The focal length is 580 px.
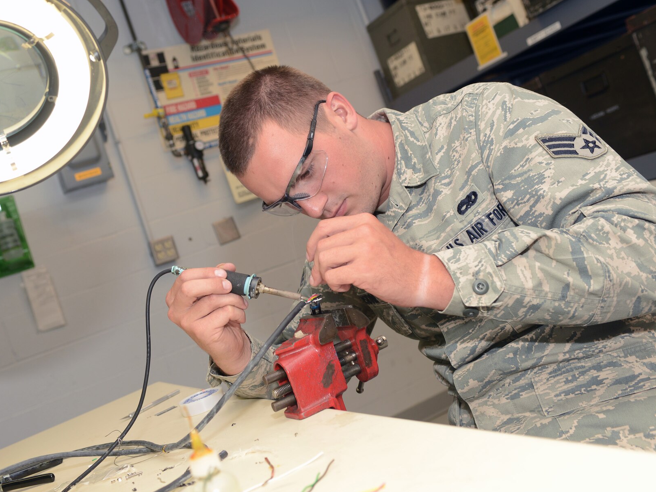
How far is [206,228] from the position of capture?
2645mm

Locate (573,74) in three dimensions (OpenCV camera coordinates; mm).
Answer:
(890, -623, 2122)

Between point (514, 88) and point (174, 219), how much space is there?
181cm

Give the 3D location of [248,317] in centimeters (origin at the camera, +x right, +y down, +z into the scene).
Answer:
(-37, 33, 268)

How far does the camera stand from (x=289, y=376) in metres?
0.97

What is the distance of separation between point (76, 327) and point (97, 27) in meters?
1.31

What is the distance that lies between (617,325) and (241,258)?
6.30 ft

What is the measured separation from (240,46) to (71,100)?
203 cm

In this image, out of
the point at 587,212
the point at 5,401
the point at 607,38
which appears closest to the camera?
the point at 587,212

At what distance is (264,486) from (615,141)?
6.10 ft

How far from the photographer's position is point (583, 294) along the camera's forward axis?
85 cm

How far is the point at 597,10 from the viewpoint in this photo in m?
1.87

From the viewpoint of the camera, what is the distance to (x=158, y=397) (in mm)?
1633

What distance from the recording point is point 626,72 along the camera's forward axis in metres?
1.93

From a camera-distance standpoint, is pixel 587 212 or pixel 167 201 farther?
pixel 167 201

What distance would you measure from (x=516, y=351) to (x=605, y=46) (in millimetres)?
1376

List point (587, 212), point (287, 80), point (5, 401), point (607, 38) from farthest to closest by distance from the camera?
point (607, 38), point (5, 401), point (287, 80), point (587, 212)

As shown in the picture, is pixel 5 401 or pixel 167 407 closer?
pixel 167 407

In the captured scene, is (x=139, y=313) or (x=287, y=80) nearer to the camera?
(x=287, y=80)

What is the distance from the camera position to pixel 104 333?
2397 millimetres

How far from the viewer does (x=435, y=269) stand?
0.87m

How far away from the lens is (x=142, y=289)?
2.49m

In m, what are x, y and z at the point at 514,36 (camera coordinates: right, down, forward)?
(0.71, -0.80, 2.23)
